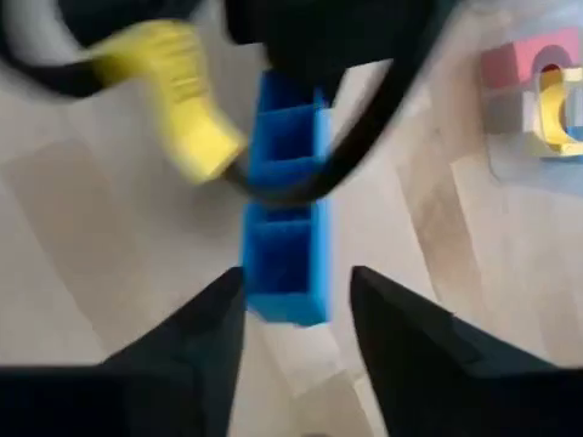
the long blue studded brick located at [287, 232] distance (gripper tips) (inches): 2
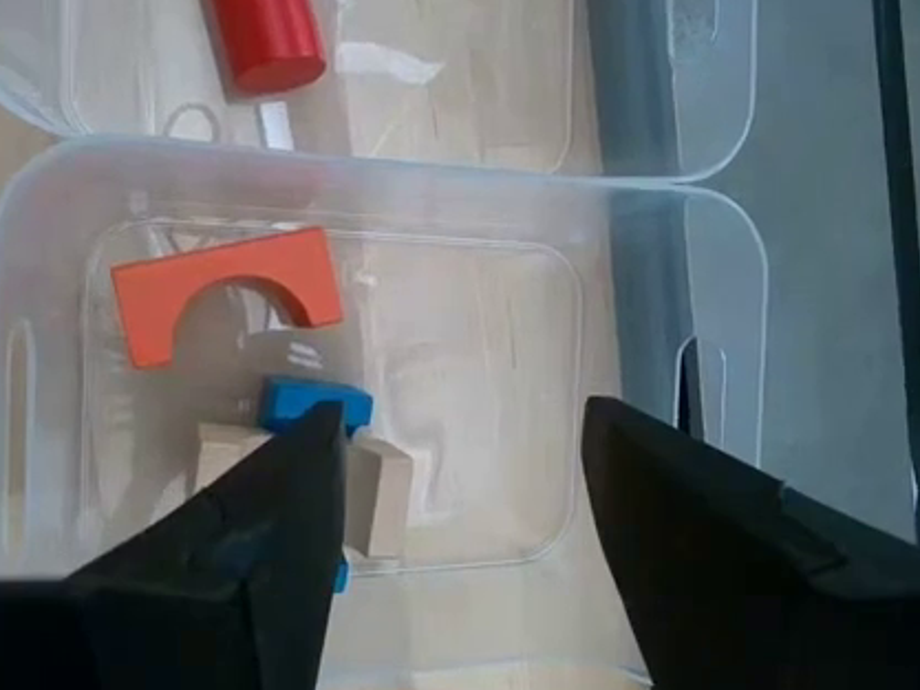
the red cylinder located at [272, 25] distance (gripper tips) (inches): 6
